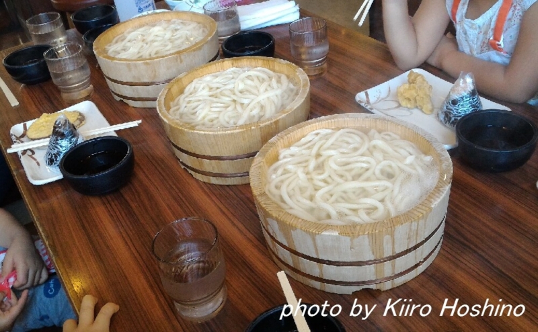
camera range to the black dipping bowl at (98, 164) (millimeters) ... 966
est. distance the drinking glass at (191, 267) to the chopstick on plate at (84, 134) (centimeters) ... 39
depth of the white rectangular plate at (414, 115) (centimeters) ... 98
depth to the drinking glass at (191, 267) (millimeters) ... 734
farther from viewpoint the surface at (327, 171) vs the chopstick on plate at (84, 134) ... chopstick on plate at (84, 134)
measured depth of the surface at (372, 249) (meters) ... 0.71
